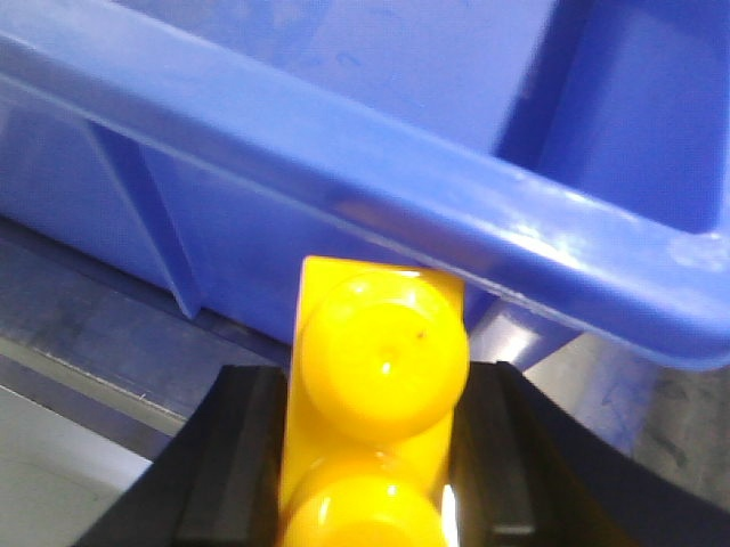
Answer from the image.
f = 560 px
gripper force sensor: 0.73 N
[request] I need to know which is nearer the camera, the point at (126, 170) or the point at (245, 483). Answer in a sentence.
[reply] Out of the point at (126, 170) and the point at (245, 483), closest to the camera is the point at (245, 483).
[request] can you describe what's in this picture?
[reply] a yellow piece with rounded knobs sits between two dark gripper fingers at the bottom of the view. behind it is a shiny blue plastic container with a thick rim. there's a greyish surface around the container.
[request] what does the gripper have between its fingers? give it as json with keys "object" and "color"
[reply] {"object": "block-like piece with round knobs", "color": "yellow"}
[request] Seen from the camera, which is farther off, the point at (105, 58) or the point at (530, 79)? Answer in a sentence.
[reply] Of the pair the point at (105, 58) and the point at (530, 79), the one farther out is the point at (530, 79).
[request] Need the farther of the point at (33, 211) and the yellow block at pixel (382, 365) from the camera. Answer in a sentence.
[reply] Between the point at (33, 211) and the yellow block at pixel (382, 365), the more distant from the lens is the point at (33, 211).
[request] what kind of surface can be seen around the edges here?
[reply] it's a greyish surface with a darker strip running along it.
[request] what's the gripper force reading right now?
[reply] 0.73 N
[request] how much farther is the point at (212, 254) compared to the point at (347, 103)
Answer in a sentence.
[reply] With the point at (347, 103) set to zero depth, the point at (212, 254) sits at 8.3 cm.
